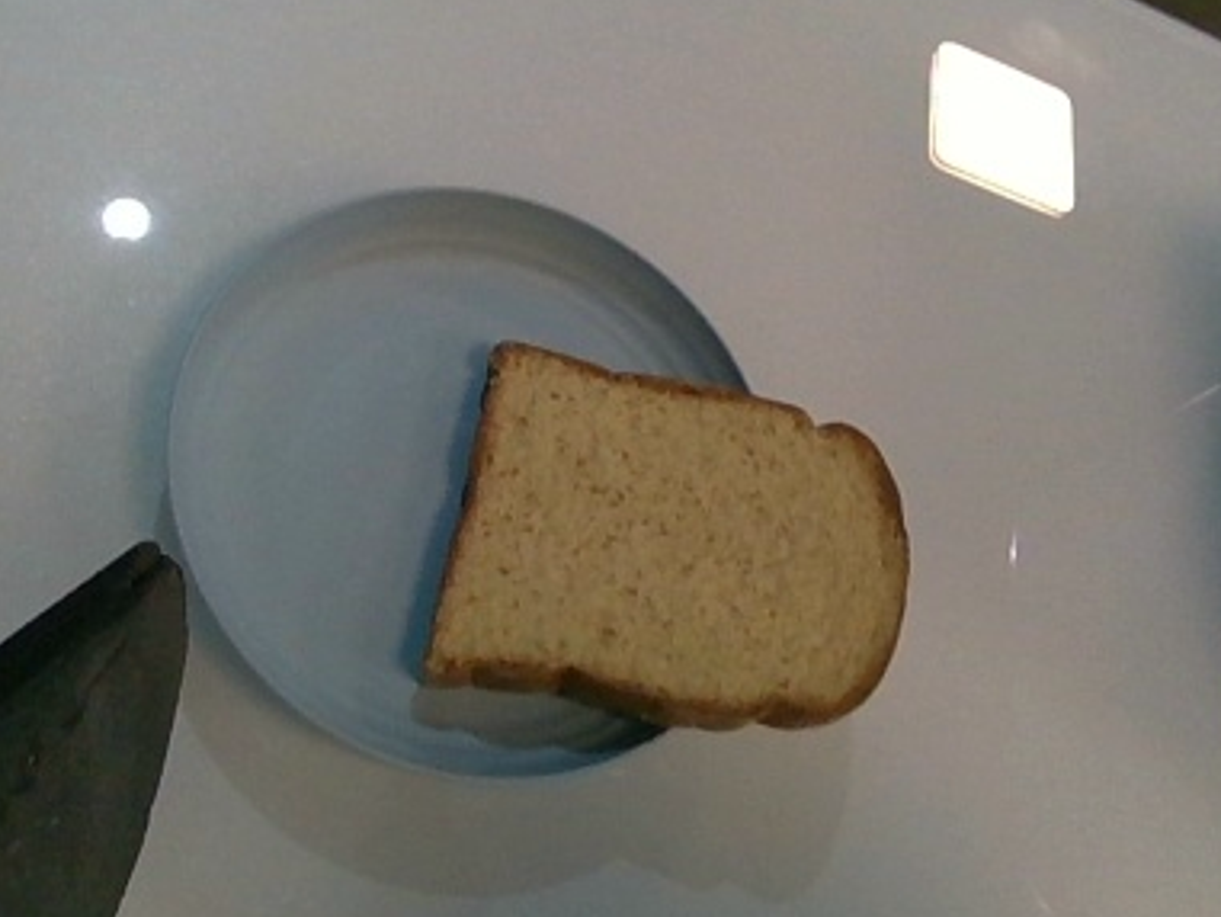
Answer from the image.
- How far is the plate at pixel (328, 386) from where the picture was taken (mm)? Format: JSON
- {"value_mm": 409}
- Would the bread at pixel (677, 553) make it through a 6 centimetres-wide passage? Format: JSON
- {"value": false}
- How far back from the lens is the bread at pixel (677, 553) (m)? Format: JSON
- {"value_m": 0.387}
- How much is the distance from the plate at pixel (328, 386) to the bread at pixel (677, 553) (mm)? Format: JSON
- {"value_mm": 123}
